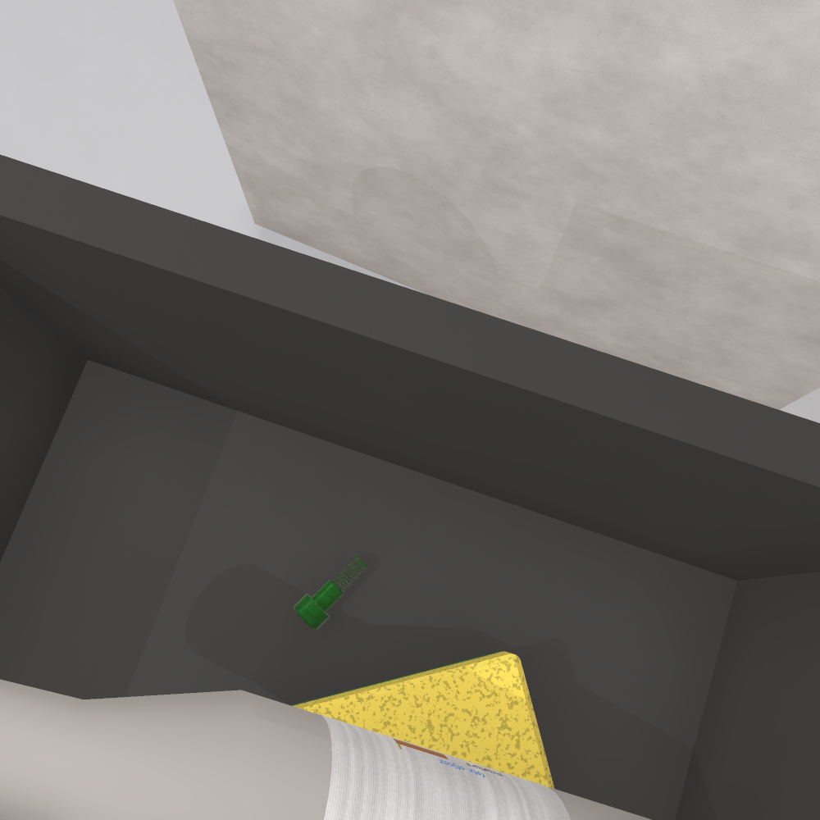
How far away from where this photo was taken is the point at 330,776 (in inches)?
9.38

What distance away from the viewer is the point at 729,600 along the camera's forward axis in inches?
14.30

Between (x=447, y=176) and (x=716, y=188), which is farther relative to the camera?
(x=447, y=176)

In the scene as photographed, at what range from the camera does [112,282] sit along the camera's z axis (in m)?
0.242

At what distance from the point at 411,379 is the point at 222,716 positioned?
0.099 meters

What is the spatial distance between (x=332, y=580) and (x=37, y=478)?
12.4 centimetres

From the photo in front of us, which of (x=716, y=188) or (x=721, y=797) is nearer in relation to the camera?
(x=721, y=797)

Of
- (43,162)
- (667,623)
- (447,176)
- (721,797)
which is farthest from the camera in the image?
(43,162)

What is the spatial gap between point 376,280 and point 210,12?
2.087 ft

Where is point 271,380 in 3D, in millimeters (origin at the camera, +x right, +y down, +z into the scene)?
(-43, -9, 295)

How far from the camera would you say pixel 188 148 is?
1.218 m

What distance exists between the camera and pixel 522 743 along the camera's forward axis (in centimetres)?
31.9

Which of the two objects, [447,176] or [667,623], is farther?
[447,176]

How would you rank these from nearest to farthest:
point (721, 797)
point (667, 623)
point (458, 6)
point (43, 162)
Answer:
point (721, 797) < point (667, 623) < point (458, 6) < point (43, 162)

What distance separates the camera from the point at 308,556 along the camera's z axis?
365mm

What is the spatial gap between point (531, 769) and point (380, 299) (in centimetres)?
18.6

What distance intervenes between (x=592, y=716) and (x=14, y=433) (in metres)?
0.237

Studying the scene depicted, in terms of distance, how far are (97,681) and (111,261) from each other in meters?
0.196

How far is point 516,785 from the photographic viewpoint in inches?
10.66

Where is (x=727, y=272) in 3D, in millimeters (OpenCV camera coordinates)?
(273, -118, 809)

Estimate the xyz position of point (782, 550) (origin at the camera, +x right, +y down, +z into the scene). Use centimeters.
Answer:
(11.2, 4.2, 28.2)

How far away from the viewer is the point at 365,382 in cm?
25.4

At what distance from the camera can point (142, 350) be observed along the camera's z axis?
12.60 inches
